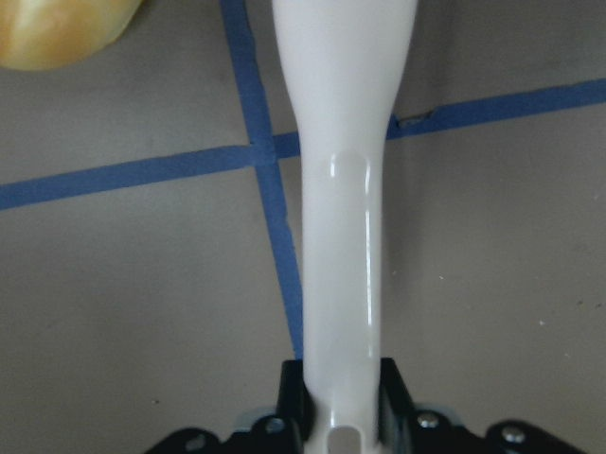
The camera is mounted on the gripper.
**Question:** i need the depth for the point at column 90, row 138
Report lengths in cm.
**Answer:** 16.9

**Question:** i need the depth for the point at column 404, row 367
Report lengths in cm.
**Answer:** 23.1

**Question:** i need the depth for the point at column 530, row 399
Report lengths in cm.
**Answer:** 24.8

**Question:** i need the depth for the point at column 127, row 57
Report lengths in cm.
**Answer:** 15.8

